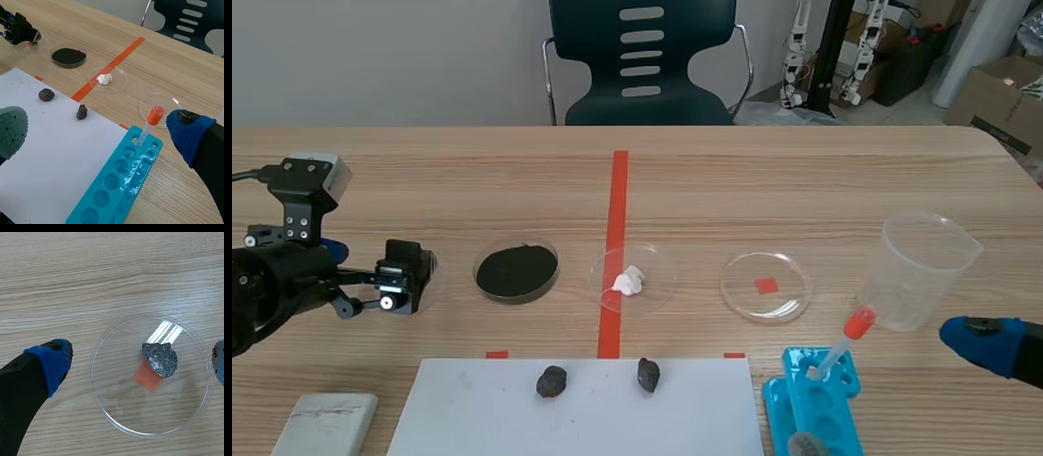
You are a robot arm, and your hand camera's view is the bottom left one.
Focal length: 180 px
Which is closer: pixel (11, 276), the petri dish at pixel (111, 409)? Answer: The petri dish at pixel (111, 409), I think.
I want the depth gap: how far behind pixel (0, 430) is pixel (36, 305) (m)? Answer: By about 0.097 m.
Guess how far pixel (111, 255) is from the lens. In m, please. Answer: It's about 0.173 m away.
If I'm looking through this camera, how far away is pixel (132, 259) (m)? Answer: Maybe 0.171 m.
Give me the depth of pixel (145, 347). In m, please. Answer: Roughly 0.143 m.
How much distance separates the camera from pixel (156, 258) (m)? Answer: It's about 0.169 m away.
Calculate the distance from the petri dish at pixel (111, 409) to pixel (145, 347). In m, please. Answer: Around 0.054 m.
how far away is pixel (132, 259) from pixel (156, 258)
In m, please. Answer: Somewhere around 0.023 m.
